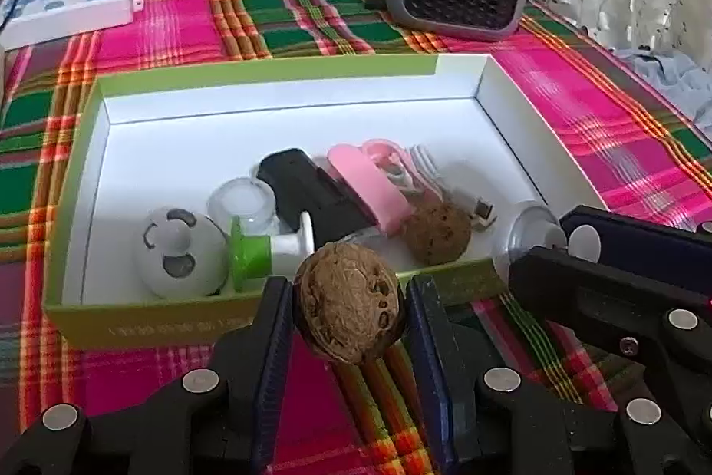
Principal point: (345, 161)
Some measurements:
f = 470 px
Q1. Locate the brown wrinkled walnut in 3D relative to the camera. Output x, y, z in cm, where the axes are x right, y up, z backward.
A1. (0.0, -3.1, -10.7)

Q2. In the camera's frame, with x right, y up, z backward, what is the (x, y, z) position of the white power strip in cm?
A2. (-23.0, 13.6, -33.0)

